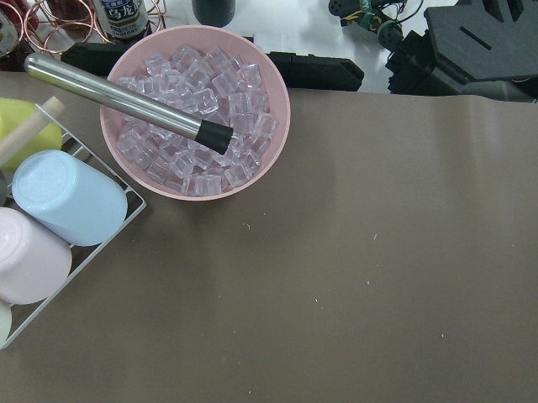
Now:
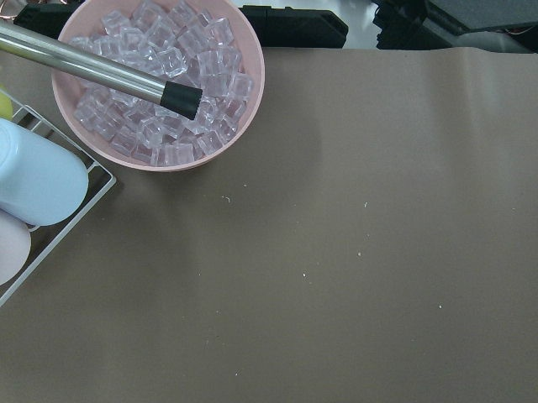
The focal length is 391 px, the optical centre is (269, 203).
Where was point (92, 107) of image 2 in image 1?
[132, 139]
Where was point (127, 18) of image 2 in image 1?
[167, 61]
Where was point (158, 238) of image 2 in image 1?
[182, 259]
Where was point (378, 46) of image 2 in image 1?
[390, 88]
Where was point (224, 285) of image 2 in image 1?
[241, 306]
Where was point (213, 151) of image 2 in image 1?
[238, 183]
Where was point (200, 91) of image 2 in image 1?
[231, 129]
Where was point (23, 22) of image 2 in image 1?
[70, 57]
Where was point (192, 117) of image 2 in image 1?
[222, 152]
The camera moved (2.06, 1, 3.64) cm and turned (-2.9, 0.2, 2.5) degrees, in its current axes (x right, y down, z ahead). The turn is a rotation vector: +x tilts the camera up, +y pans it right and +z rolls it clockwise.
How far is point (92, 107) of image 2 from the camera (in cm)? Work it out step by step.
Same point in image 1: (132, 139)
Lens distortion: small
With the camera's turn undone = (132, 139) rotated by (2.9, -0.2, -2.5) degrees = (126, 125)
Parallax in x = 126 - 92 = 34 px
Pixels from centre = 126 - 269 = -143 px
Depth = (focal length * move right - pixels from centre * move ahead) / parallax = (391 * 2.06 - (-143) * 3.64) / 34 = (805.46 - (-520.52)) / 34 = 1325.98 / 34 = 39.0 cm
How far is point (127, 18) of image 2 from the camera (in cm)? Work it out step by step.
Same point in image 1: (167, 61)
Lens distortion: small
With the camera's turn undone = (167, 61) rotated by (2.9, -0.2, -2.5) degrees = (157, 43)
Parallax in x = 157 - 127 = 30 px
Pixels from centre = 157 - 269 = -112 px
Depth = (focal length * move right - pixels from centre * move ahead) / parallax = (391 * 2.06 - (-112) * 3.64) / 30 = (805.46 - (-407.68)) / 30 = 1213.14 / 30 = 40.4 cm
